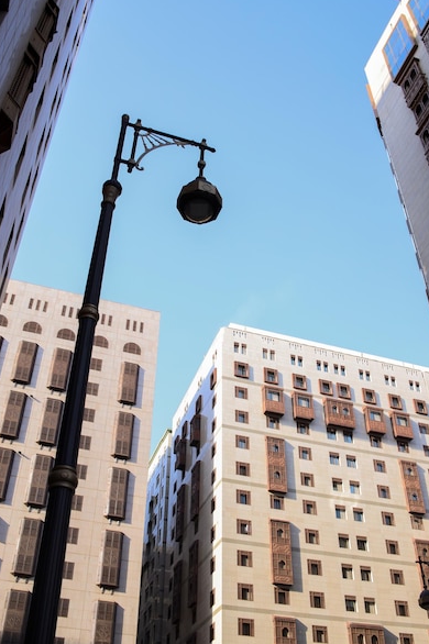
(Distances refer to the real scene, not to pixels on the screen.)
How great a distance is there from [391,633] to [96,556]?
25058 mm

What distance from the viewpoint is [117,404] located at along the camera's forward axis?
181 feet

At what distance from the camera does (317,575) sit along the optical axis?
55318 mm

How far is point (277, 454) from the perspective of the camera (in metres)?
61.0

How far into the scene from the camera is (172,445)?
7858 centimetres

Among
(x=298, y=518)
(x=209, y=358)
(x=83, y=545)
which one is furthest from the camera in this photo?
(x=209, y=358)

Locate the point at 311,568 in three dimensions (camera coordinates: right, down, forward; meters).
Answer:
(8.01, 20.33, 55.54)

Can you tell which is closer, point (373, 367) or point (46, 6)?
point (46, 6)

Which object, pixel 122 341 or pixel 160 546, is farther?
pixel 160 546

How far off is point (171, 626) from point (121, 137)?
209ft

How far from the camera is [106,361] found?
57412 mm

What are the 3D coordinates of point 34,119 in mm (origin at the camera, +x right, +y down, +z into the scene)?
(-4676, -5275, 17659)

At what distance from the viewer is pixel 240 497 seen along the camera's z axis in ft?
190

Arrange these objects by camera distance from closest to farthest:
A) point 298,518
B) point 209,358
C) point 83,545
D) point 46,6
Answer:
point 46,6
point 83,545
point 298,518
point 209,358

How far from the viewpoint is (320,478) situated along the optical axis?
61.1 m

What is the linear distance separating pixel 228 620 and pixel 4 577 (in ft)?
57.1

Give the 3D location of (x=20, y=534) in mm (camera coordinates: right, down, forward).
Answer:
(-13196, 14468, 45836)

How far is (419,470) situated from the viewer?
213ft

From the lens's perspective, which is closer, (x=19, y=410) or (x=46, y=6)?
(x=46, y=6)

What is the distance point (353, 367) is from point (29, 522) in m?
36.7

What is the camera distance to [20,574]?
44.2 meters

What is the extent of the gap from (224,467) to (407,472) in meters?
18.2

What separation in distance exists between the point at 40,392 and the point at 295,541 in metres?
24.5
